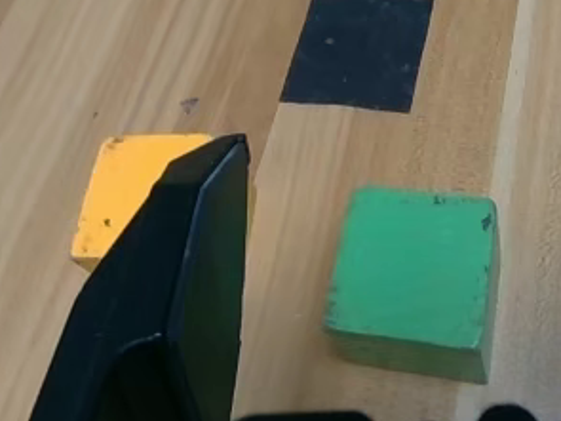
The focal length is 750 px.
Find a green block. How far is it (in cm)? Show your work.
Pixel: (415, 275)
Edges: (333, 274), (495, 291)
Size in pixels = sqrt((495 - 333)^2 + (291 - 274)^2) = 163 px
Actual size: about 4.2 cm
Depth = focal length * actual size / size in pixels = 750 * 4.2 / 163 = 19.3 cm
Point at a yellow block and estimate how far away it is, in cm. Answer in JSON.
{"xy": [132, 160], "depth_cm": 22.4}
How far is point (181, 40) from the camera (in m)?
0.300
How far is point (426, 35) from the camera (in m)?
0.281
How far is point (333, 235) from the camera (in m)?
0.244
